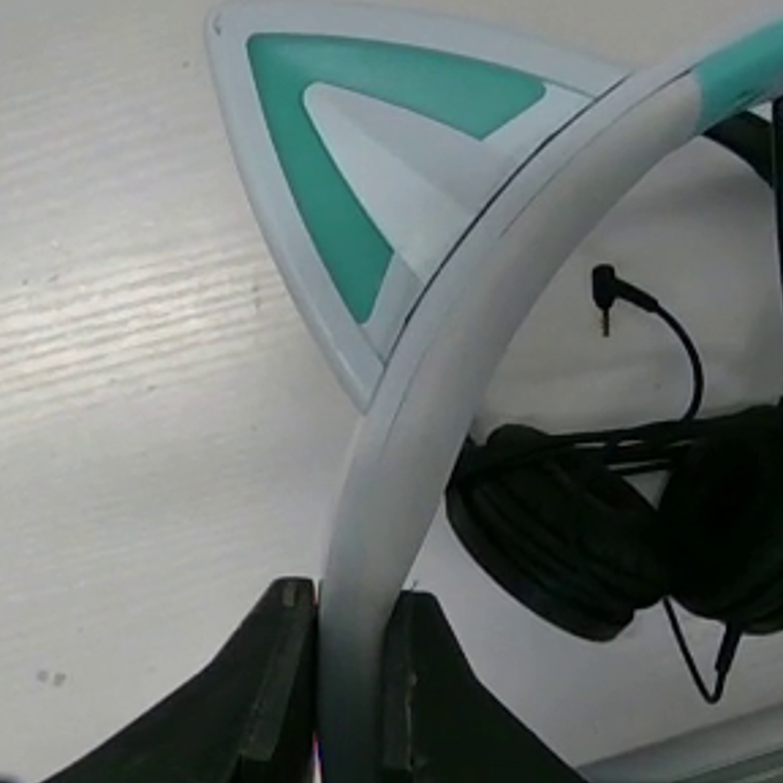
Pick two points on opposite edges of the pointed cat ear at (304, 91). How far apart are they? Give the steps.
Real size ≈ 4.2 cm
Edges: (210, 18), (471, 222)
Apparent size = √((471 - 210)² + (222 - 18)²) = 331 px
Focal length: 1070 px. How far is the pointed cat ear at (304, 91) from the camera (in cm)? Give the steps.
Distance from the camera = focal length · real size / apparent size = 1070 · 4.2 / 331 = 13.6 cm
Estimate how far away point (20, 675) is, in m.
0.351
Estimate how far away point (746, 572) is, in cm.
30.4
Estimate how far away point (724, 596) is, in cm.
31.0
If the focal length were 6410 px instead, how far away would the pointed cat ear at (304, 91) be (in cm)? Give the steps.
Distance from the camera = focal length · real size / apparent size = 6410 · 4.2 / 331 = 81.3 cm
